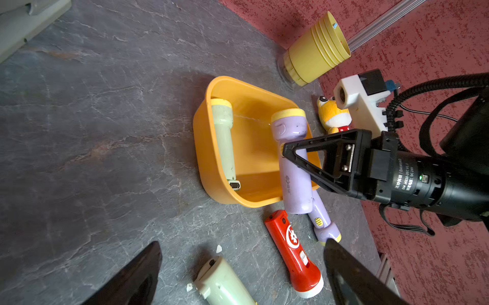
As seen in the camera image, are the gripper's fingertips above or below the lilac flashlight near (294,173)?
below
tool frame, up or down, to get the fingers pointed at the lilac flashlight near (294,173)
down
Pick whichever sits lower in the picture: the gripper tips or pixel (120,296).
pixel (120,296)
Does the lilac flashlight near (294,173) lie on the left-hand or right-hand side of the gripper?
right
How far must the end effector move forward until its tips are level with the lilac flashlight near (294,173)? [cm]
11.0 centimeters
